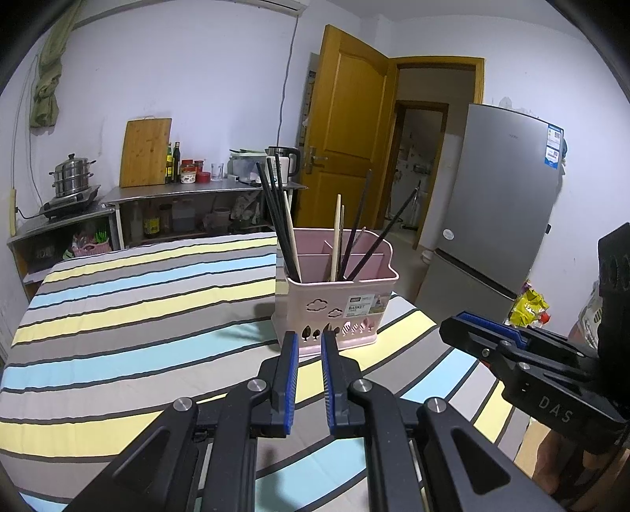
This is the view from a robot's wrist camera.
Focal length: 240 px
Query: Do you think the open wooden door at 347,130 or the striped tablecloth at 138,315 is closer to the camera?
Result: The striped tablecloth, I think.
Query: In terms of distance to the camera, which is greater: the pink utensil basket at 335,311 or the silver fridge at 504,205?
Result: Looks like the silver fridge.
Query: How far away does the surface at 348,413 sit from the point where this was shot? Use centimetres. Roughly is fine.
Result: The camera is 7 cm from the surface at 348,413.
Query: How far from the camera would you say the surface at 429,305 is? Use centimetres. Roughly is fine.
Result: It's 118 cm away.
